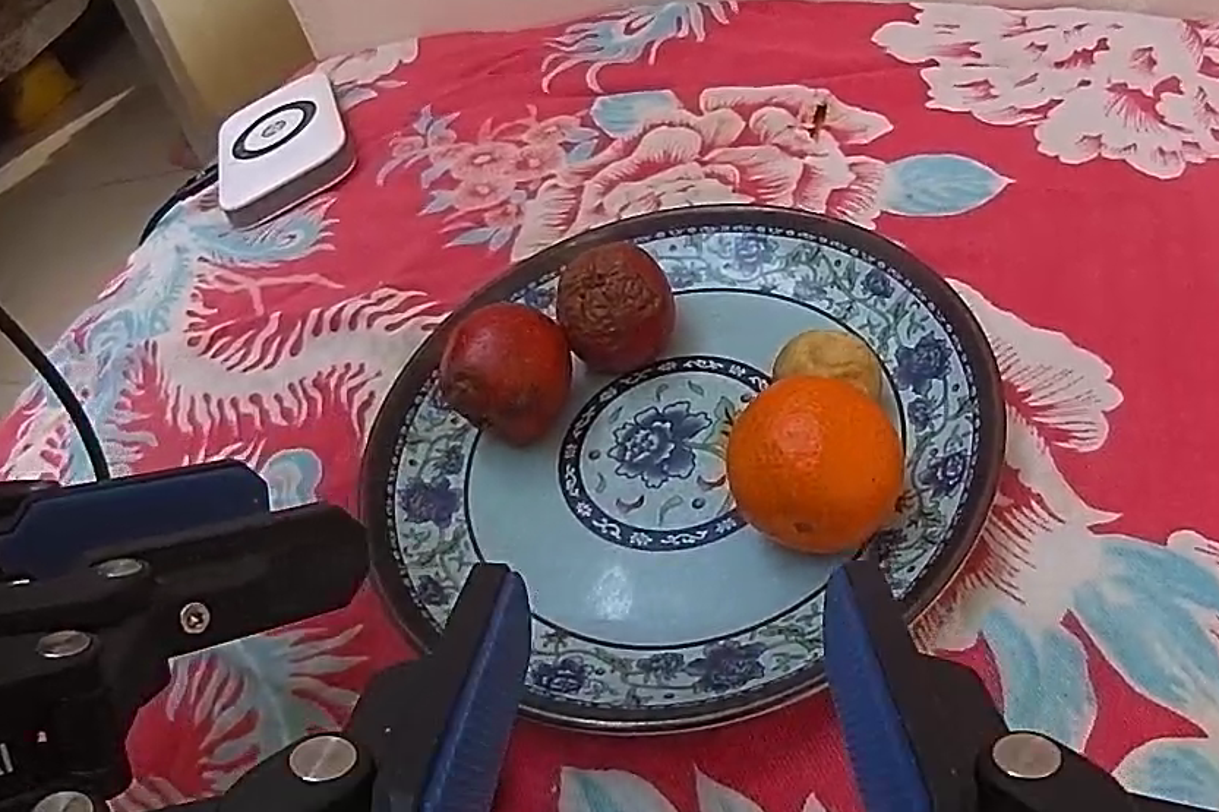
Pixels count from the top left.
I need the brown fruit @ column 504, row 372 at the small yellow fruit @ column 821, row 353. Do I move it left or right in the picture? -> right
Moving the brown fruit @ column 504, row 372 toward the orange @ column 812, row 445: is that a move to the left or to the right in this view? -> right
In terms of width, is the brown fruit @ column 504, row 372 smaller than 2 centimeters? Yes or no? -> No.
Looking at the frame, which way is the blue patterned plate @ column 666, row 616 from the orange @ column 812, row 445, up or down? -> down
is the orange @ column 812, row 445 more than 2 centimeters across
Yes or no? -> Yes.
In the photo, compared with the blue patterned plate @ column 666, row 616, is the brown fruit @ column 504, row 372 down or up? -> up
